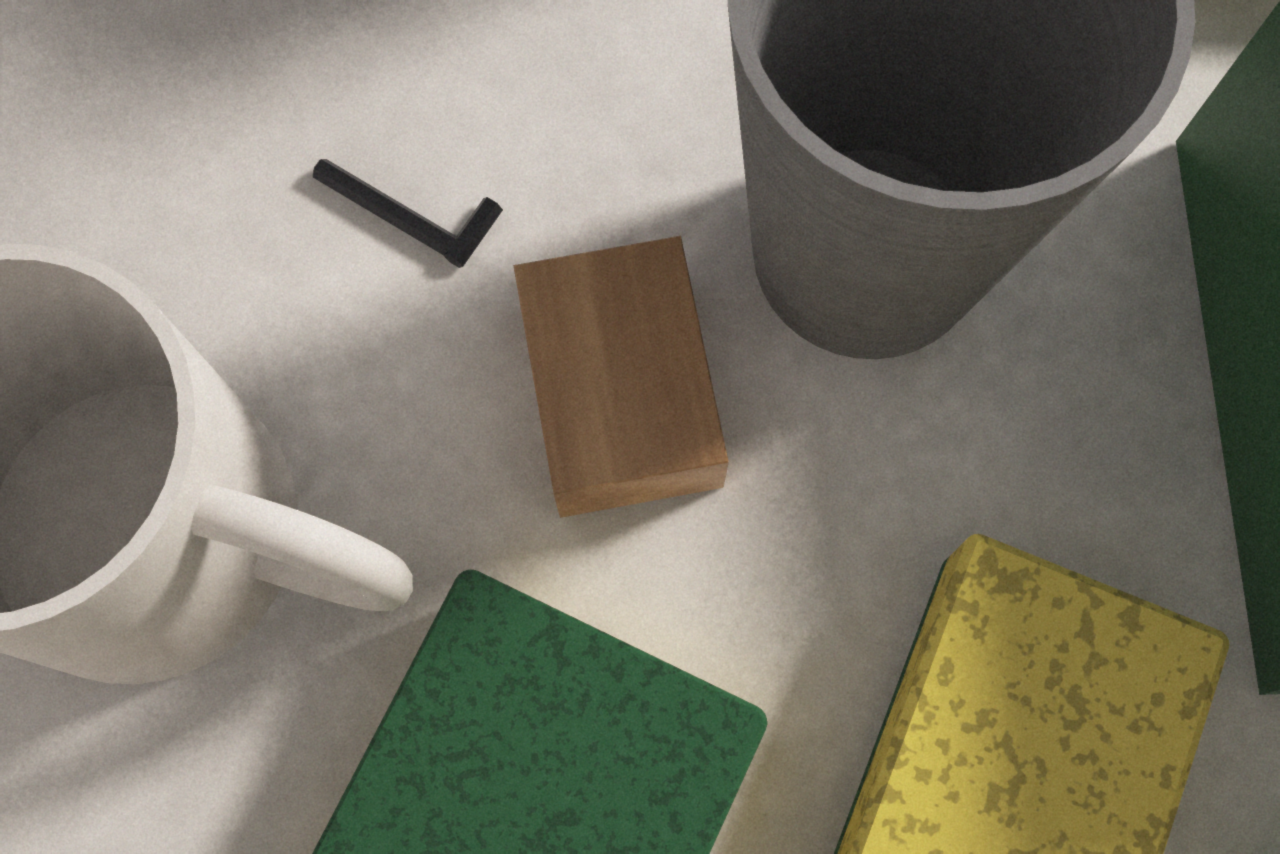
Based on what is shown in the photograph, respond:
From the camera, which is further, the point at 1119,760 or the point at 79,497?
the point at 79,497

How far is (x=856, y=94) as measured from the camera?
0.342m

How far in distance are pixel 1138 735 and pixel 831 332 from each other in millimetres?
107

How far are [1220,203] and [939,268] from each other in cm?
10.3

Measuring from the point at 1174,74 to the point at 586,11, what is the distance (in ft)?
0.564

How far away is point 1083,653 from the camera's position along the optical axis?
0.306m

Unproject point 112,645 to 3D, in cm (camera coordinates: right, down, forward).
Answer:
(-10.1, 4.2, 29.0)

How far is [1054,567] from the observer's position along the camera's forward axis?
31.2cm

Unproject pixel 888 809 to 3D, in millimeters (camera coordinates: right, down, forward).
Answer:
(49, 76, 298)

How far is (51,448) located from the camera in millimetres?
346

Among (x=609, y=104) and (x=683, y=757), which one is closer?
(x=683, y=757)

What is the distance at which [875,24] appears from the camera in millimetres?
319

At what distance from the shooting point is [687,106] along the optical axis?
14.67 inches

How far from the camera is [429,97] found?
374 mm

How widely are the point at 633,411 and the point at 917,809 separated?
0.331ft

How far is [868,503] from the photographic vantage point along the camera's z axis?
345 mm

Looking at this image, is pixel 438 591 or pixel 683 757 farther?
pixel 438 591
